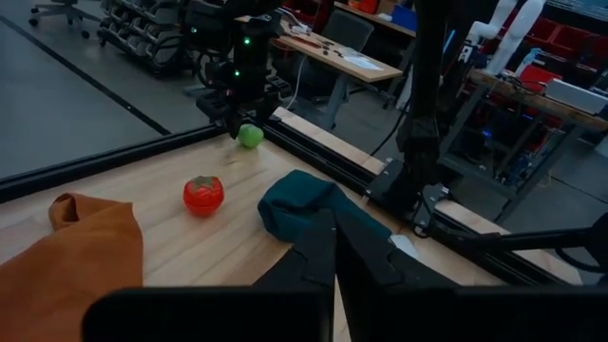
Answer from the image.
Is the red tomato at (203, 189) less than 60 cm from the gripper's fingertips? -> Yes.
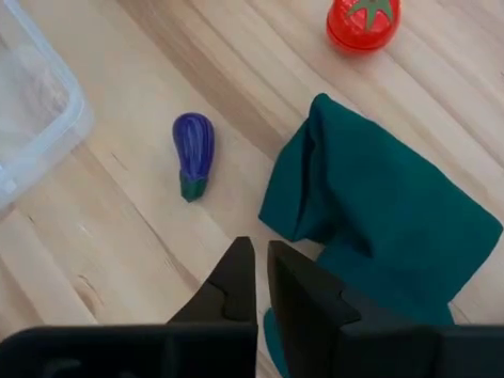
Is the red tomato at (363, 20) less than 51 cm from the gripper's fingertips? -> Yes.
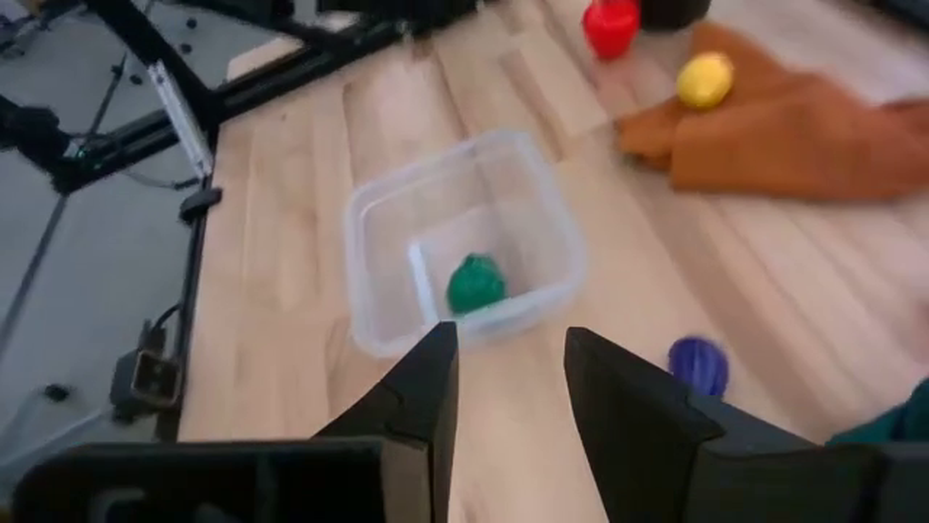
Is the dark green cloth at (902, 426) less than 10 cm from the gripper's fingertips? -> No.
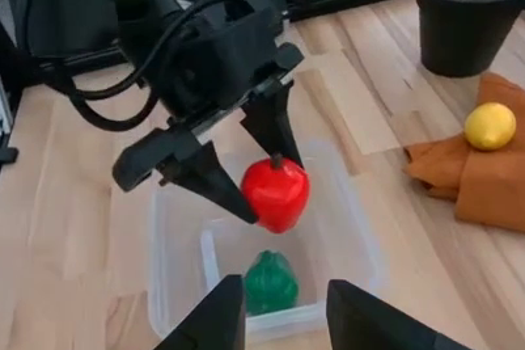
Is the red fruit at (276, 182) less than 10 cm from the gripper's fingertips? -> No.
